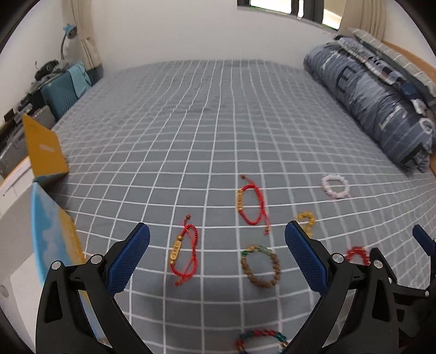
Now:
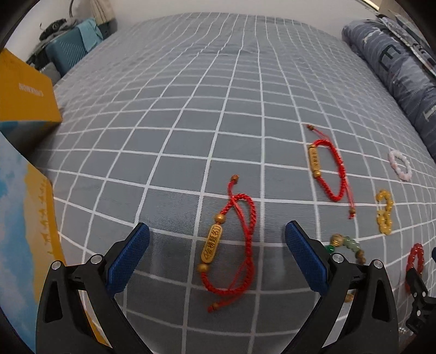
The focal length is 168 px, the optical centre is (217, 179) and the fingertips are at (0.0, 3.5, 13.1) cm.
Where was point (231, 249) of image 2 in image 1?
[185, 253]
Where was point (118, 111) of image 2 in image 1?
[116, 171]
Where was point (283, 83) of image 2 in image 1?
[232, 140]
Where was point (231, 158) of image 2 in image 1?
[187, 204]
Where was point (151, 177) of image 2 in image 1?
[143, 217]
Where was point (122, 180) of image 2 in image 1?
[126, 219]
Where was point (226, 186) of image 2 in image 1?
[183, 221]
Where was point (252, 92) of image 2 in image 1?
[206, 152]
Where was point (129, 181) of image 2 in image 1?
[130, 220]
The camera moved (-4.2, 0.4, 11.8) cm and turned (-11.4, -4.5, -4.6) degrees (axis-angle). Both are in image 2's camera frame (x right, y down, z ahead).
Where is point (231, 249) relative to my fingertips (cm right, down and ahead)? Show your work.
Same point in image 1: (185, 253)
Lens distortion: too large to triangulate
Estimated depth ~ 11.4 cm
Right of the camera ~ 1.1 cm
Down from the camera ~ 5.1 cm
From the fingertips = (right, down, depth) - fingertips = (1.1, 5.1, 11.4) - (0.0, 3.5, 13.1) = (1.1, 1.6, -1.7) cm
If I closed now, would that point be between the fingertips? maybe
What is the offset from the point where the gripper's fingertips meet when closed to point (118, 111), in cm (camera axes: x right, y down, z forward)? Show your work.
Same point in image 1: (116, 171)
Lens distortion: too large to triangulate
Estimated depth ~ 20.6 cm
Right of the camera ~ -14.9 cm
Down from the camera ~ -10.2 cm
From the fingertips = (right, down, depth) - fingertips = (-14.9, -10.2, 20.6) - (0.0, 3.5, 13.1) = (-14.9, -13.7, 7.5) cm
If I closed now, would that point be between the fingertips? no
